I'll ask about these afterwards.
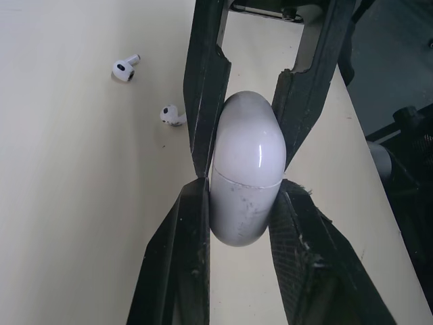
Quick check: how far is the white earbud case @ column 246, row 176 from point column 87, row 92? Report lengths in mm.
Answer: about 199mm
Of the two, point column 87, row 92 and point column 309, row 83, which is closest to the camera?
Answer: point column 309, row 83
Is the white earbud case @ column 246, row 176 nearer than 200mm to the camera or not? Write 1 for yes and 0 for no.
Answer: 1
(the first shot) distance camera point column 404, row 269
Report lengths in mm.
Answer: about 210mm
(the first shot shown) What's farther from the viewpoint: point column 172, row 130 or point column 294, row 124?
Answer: point column 172, row 130
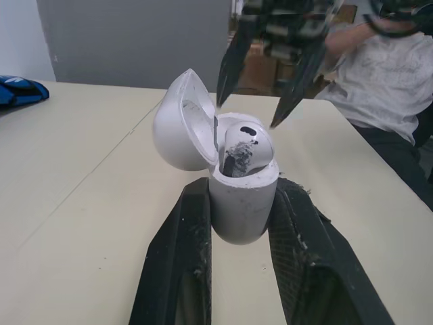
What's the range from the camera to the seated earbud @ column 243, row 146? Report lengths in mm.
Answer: about 72mm
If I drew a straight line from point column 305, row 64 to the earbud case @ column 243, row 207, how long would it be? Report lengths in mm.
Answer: about 149mm
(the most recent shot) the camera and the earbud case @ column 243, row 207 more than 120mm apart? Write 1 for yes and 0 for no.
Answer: 0
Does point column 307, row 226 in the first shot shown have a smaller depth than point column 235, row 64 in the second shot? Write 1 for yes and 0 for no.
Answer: 1
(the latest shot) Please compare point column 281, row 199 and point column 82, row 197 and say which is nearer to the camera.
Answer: point column 281, row 199
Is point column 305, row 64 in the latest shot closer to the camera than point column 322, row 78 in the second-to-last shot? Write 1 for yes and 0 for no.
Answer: 0
